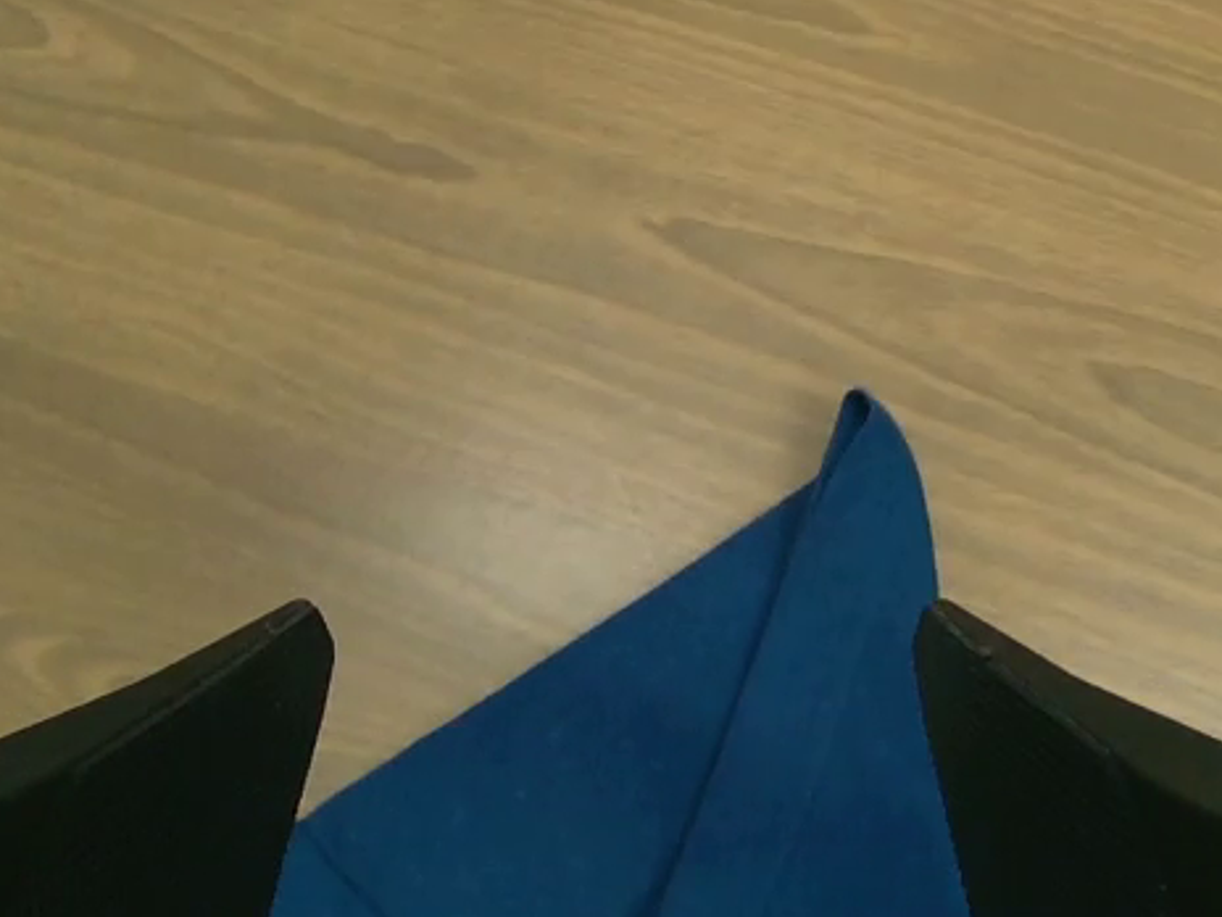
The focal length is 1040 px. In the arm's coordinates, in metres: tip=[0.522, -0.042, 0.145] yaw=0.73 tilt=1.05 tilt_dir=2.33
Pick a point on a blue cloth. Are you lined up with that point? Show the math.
Blue cloth: pixel (657, 886)
Going straight down, the gripper lands at: (654, 648)
Offset right in the image ≈ 0.000 m
Offset up in the image ≈ -0.059 m
Image right, in the arm's axes = (cos(yaw), sin(yaw)) = (cos(0.73), sin(0.73)) = (0.745, 0.667)
Image up, in the arm's axes = (-sin(yaw), cos(yaw)) = (-0.667, 0.745)
Move = offset right × image right + offset up × image up = 0.000 × (0.745, 0.667) + (-0.059) × (-0.667, 0.745) = (0.039, -0.044) m
Goal = tip + move = (0.522, -0.042) + (0.039, -0.044) = (0.561, -0.086) m
Length of the move = √(0.039² + (-0.044)²) = 0.059 m
Lined up (within 0.02 m)? 0.059 ≥ 0.02, so no
